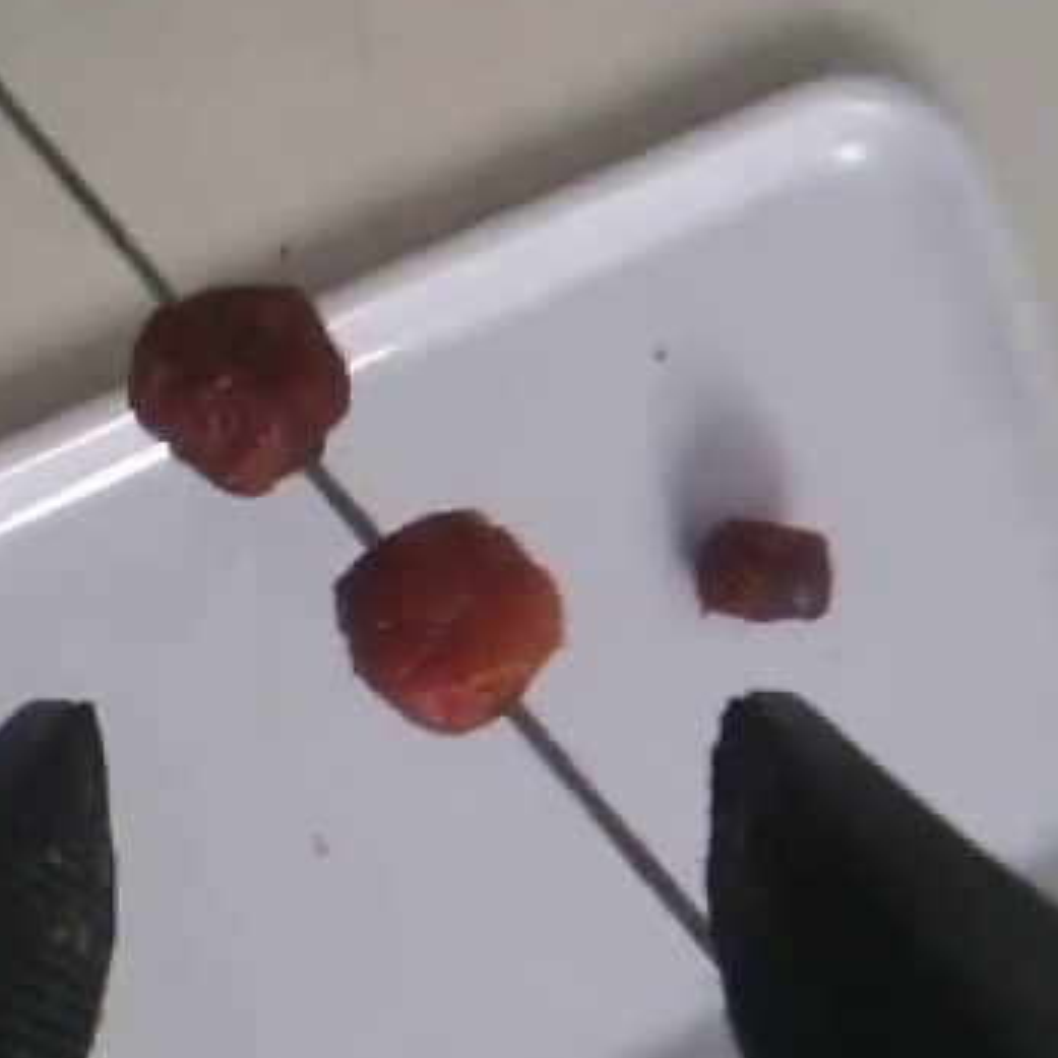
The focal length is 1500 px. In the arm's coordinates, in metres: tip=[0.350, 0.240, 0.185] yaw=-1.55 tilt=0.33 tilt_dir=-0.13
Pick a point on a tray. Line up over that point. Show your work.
Tray: pixel (391, 974)
Spot straight below the gripper: (337, 519)
Gap right in the image ~ 0.014 m
Gap up in the image ~ -0.096 m
Image right, in the arm's axes = (cos(yaw), sin(yaw)) = (cos(-1.55), sin(-1.55)) = (0.021, -1.000)
Image up, in the arm's axes = (-sin(yaw), cos(yaw)) = (1.000, 0.021)
Move = gap right * image right + gap up * image up = 0.014 * (0.021, -1.000) + (-0.096) * (1.000, 0.021) = (-0.096, -0.016) m
New position = tip + move = (0.350, 0.240) + (-0.096, -0.016) = (0.254, 0.224) m
Length of the move = sqrt((-0.096)**2 + (-0.016)**2) = 0.097 m
Lined up to begin with (within 0.02 m)? 0.097 >= 0.02, so no
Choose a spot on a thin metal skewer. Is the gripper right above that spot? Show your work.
Thin metal skewer: pixel (629, 852)
Spot straight below the gripper: (337, 519)
Gap right in the image ~ 0.066 m
Gap up in the image ~ -0.071 m
Image right, in the arm's axes = (cos(yaw), sin(yaw)) = (cos(-1.55), sin(-1.55)) = (0.021, -1.000)
Image up, in the arm's axes = (-sin(yaw), cos(yaw)) = (1.000, 0.021)
Move = gap right * image right + gap up * image up = 0.066 * (0.021, -1.000) + (-0.071) * (1.000, 0.021) = (-0.070, -0.067) m
New position = tip + move = (0.350, 0.240) + (-0.070, -0.067) = (0.280, 0.173) m
Length of the move = sqrt((-0.070)**2 + (-0.067)**2) = 0.097 m
Lined up (within 0.02 m)? 0.097 >= 0.02, so no
